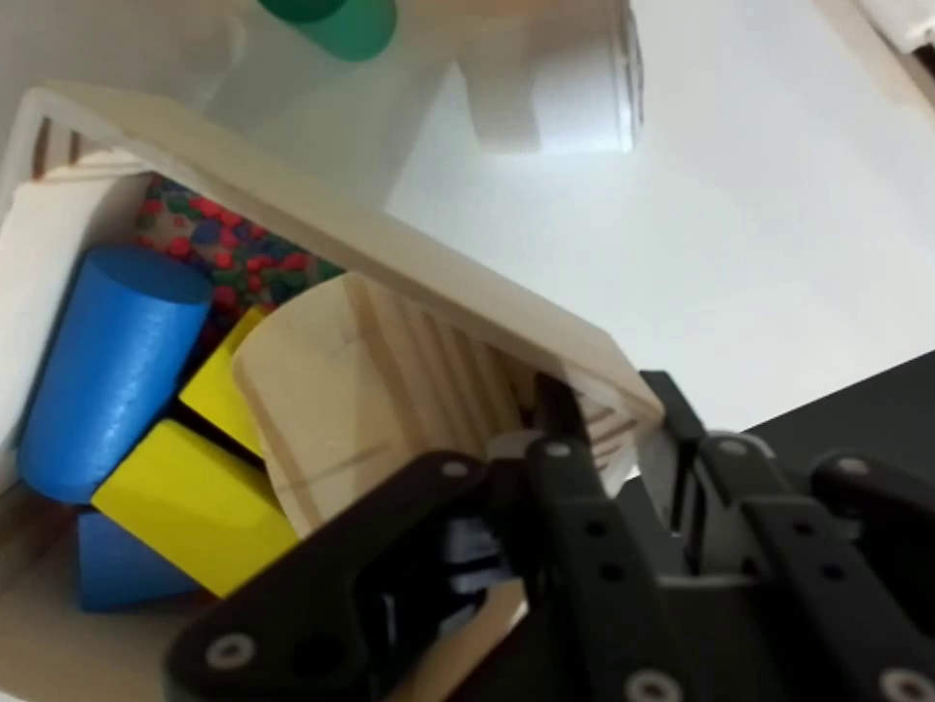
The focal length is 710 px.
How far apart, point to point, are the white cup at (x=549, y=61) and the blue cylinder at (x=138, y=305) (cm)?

About 12.2 cm.

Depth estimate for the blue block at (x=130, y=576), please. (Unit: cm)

Looks like 20.1 cm.

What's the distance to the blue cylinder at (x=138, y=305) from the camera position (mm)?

170 mm from the camera.

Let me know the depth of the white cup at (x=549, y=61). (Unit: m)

I'd estimate 0.190 m.

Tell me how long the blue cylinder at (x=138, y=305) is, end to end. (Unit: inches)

I'd say 2.7 in.

